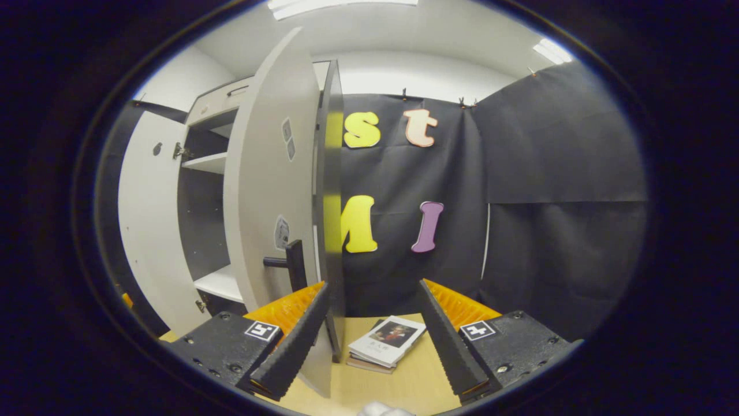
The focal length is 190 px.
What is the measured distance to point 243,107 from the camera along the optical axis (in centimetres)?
10.1

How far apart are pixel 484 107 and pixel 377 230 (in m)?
0.981

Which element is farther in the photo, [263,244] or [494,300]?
[494,300]

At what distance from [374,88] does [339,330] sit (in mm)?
1331

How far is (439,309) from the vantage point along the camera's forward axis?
0.094 metres

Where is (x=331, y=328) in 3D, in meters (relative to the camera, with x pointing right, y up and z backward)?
(-0.099, -0.336, -0.378)

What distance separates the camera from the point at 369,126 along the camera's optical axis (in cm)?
87.7

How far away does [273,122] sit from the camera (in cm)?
15.1

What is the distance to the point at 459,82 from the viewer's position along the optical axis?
0.866 metres

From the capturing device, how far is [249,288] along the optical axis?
11.3cm

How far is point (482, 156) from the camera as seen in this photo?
2.726 feet

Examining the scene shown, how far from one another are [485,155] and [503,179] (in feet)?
0.659

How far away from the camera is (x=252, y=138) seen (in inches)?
4.62

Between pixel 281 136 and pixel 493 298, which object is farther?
pixel 493 298

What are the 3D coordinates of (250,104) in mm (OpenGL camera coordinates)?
(-99, 100, -102)

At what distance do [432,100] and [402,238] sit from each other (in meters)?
0.924

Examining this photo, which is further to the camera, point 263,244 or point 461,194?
point 461,194

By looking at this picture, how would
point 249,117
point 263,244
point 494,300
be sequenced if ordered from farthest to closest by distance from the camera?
point 494,300 → point 263,244 → point 249,117

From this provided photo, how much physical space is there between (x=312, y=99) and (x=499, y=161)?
2.853 feet

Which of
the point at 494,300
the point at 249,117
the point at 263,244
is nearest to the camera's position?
the point at 249,117

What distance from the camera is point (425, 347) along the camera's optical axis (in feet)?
1.639

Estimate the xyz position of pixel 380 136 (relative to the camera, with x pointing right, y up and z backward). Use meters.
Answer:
(0.054, 0.440, -0.881)

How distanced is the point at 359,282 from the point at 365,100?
1.123 m
